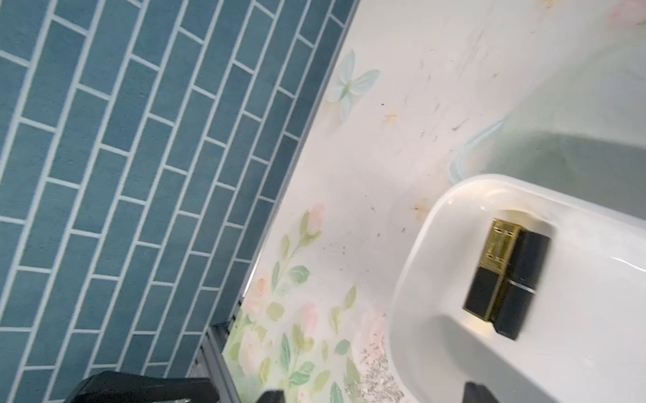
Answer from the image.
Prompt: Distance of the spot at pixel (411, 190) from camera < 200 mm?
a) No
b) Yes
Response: a

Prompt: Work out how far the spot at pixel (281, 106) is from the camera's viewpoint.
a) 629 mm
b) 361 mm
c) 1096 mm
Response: a

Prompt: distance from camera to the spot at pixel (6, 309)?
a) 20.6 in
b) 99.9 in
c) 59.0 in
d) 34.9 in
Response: a

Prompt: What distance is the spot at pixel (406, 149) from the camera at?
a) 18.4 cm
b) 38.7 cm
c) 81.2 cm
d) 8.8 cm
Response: b

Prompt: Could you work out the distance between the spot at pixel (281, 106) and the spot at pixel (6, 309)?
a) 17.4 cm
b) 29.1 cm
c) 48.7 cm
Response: c

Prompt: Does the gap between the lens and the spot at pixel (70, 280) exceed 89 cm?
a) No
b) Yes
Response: a

